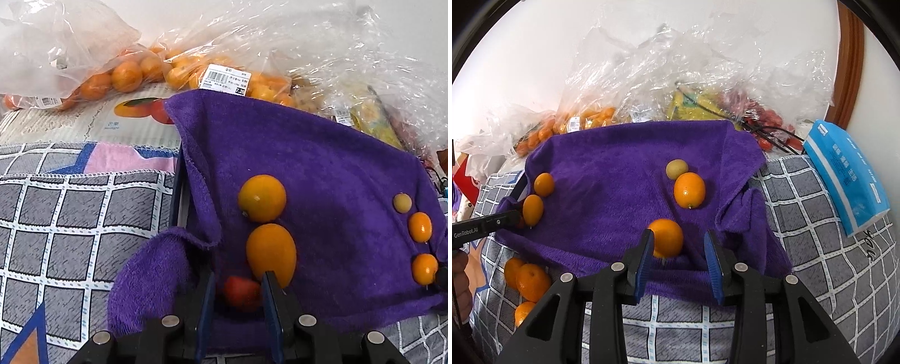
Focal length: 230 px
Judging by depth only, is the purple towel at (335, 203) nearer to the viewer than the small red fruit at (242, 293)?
Nope
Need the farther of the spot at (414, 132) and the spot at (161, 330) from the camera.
The spot at (414, 132)
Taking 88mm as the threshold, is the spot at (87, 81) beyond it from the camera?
Yep
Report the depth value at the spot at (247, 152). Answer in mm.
214mm
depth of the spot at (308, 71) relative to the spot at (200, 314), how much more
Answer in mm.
198mm
